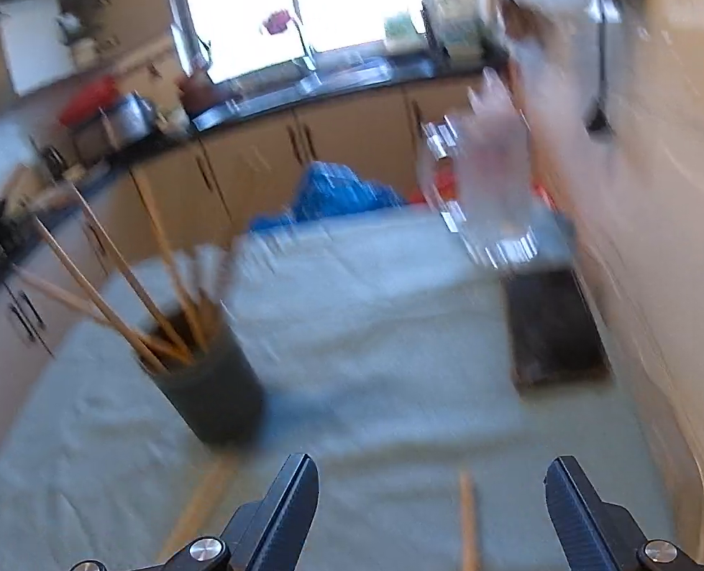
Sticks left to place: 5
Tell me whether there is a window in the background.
Yes, there is.
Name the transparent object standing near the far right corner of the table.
A clear jug with a handle.
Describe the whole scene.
A cloth-covered table stands in a kitchen, with a dark cup of thin wooden sticks on the left and a clear jug and a flat dark rectangular object on the right. Two dark gripper fingers reach in from the bottom, with a thin stick lying between them. Behind the table are light wooden cabinets, a dark countertop and a bright window, all slightly blurred.
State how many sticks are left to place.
5 sticks
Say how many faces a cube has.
Six faces.
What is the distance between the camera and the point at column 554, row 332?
From the viewpoint of this photo, the point at column 554, row 332 is 0.341 m away.
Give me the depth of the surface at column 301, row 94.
Seen from the camera, the surface at column 301, row 94 lies at a depth of 1.425 m.
